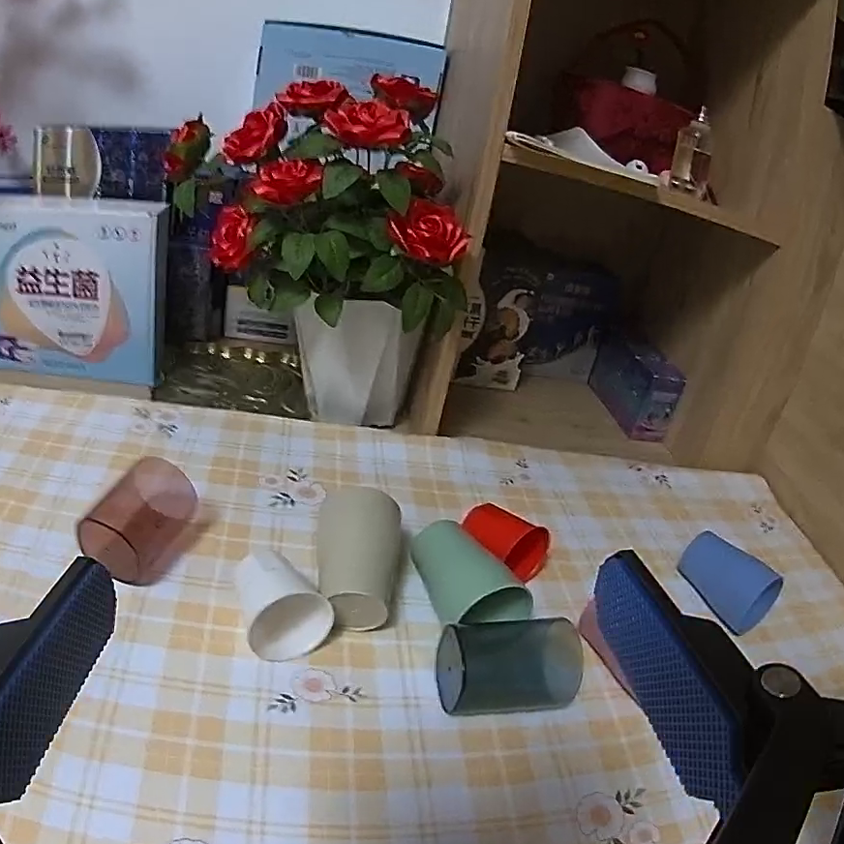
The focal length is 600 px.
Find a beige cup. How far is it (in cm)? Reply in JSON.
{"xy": [357, 523], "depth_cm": 47.5}
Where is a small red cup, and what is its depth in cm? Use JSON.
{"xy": [513, 540], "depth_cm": 48.8}
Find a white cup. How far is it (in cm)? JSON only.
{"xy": [287, 619], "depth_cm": 41.4}
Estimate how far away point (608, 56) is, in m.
0.768
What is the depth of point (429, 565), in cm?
47.5
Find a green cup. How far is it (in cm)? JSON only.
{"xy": [465, 580], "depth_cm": 43.2}
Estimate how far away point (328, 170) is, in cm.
53.3
